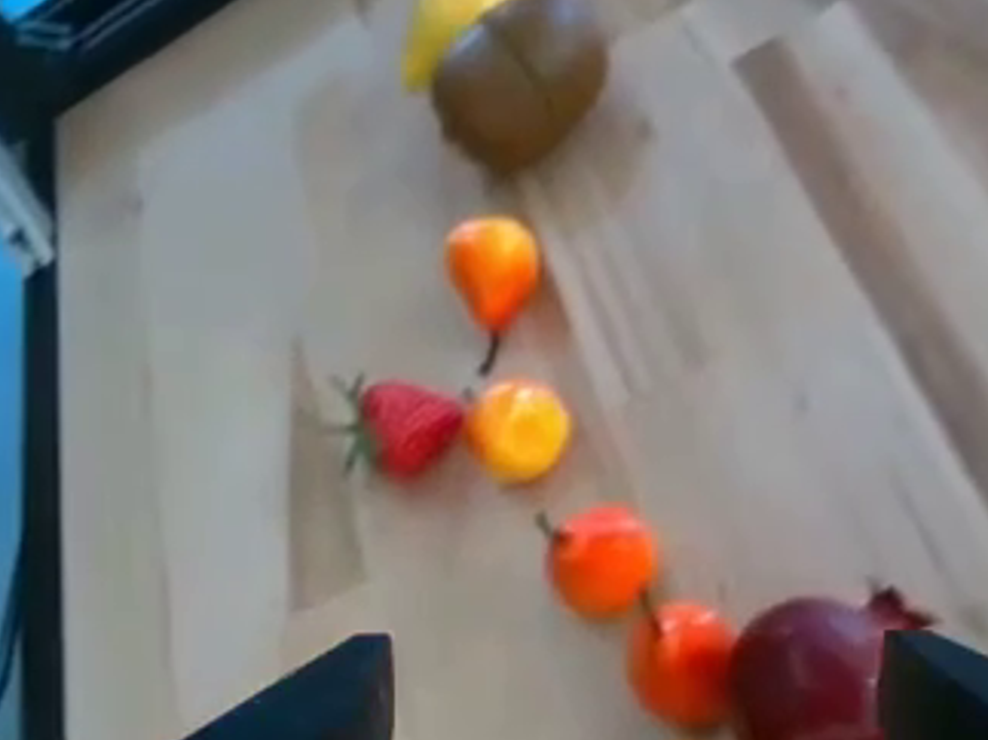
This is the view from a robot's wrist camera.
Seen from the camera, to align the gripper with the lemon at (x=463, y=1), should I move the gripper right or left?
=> left
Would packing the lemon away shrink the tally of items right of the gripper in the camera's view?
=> no
